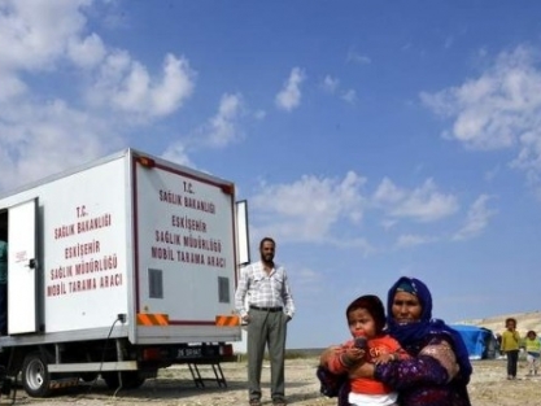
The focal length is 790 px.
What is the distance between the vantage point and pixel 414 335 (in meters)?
2.93

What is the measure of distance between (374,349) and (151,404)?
7.25 m

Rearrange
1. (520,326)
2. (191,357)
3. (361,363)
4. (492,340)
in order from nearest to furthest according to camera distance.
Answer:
(361,363), (191,357), (492,340), (520,326)

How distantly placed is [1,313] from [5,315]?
2.7 inches

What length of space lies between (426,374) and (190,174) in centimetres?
847

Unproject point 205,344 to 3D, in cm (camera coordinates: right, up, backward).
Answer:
(-90, -197, -1104)

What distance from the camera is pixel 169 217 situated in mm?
10525

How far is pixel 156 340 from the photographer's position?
996cm

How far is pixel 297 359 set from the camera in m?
28.1

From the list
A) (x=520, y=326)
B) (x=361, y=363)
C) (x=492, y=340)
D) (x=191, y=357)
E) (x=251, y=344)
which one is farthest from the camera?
(x=520, y=326)

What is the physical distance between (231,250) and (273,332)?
2.94 metres

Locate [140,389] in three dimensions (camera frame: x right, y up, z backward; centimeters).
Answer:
(-199, -287, -1218)

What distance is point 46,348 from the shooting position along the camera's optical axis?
10917 millimetres

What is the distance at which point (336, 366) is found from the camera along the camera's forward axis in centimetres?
297

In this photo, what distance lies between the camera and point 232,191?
11641 millimetres

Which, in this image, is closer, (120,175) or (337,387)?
(337,387)

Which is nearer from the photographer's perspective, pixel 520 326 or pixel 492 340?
pixel 492 340

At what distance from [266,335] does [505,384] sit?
4800mm

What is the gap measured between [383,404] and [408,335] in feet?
0.89

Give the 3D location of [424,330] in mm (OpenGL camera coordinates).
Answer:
(569, -469, -2925)

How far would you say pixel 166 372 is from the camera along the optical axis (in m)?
18.6

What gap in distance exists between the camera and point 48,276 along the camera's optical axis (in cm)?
1089

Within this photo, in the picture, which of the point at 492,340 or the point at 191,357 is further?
the point at 492,340
